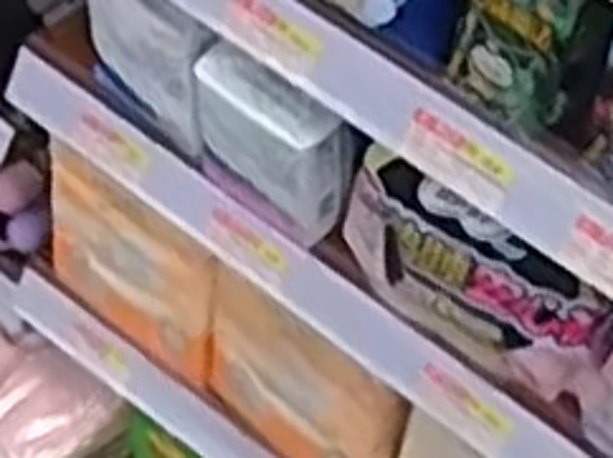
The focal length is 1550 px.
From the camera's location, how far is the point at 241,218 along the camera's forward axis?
3.406 feet

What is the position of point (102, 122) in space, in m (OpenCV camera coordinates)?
(-0.140, -0.073, 1.062)

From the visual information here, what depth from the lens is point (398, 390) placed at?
40.23 inches

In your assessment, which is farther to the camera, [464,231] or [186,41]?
[186,41]

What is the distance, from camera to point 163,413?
127.8cm

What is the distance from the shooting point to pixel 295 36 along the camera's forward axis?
850 mm

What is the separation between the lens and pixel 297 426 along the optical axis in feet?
3.82

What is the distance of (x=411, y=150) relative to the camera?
83.9 cm

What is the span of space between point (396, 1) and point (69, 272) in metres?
0.53

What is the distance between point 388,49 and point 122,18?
233mm

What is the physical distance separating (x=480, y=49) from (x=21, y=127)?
1.747 feet

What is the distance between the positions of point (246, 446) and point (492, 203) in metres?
0.47

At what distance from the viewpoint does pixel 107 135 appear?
1070mm

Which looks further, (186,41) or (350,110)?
(186,41)

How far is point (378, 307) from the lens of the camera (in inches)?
39.18

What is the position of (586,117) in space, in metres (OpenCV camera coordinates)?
(0.137, -0.055, 0.760)

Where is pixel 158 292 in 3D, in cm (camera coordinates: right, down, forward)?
(-11.4, 4.8, 119.4)

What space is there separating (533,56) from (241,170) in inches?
11.45

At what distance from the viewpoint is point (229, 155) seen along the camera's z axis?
1006mm

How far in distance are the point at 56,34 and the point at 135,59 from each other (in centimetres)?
11.9
